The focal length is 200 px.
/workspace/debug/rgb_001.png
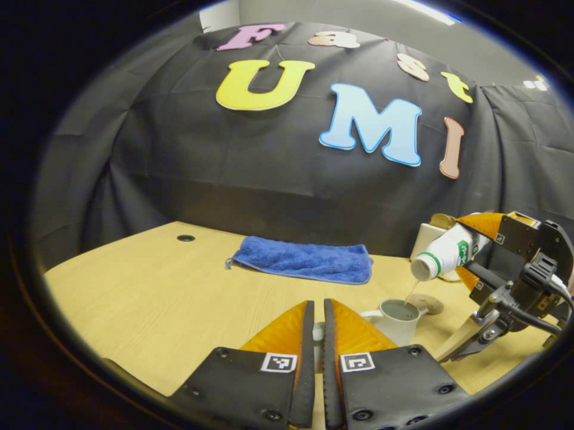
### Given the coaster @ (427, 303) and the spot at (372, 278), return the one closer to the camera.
the coaster @ (427, 303)

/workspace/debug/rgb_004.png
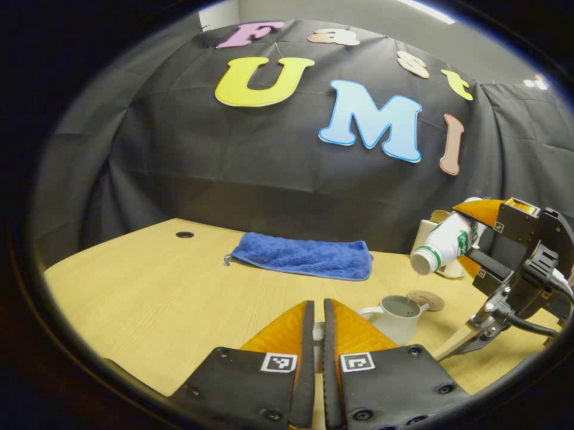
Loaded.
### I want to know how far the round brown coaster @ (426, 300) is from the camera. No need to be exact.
292 mm

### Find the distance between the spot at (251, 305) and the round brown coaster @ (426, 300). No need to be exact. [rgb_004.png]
353 mm

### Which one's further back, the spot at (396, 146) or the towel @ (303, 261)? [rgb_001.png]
the spot at (396, 146)

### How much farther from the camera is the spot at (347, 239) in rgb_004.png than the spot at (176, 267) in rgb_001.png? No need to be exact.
314 mm

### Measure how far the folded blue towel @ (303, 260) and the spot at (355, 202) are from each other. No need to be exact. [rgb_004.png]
321 mm

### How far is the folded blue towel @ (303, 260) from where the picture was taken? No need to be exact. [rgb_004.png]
445 mm

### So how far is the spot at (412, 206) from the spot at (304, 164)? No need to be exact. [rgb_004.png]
445 mm

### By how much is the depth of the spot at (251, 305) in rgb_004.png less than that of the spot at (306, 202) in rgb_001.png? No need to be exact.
375 mm

